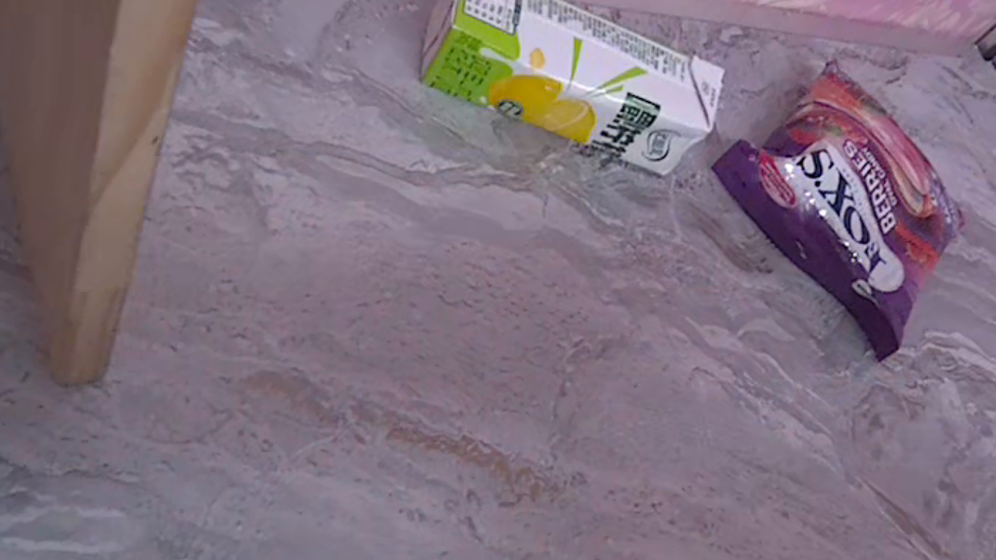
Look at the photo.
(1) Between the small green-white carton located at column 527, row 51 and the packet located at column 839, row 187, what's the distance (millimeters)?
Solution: 183mm.
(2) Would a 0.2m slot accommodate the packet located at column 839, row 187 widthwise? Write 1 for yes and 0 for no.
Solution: 1
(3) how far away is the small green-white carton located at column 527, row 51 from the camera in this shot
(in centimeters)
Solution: 42.3cm.
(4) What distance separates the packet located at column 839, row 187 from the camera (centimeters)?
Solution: 50.4cm.
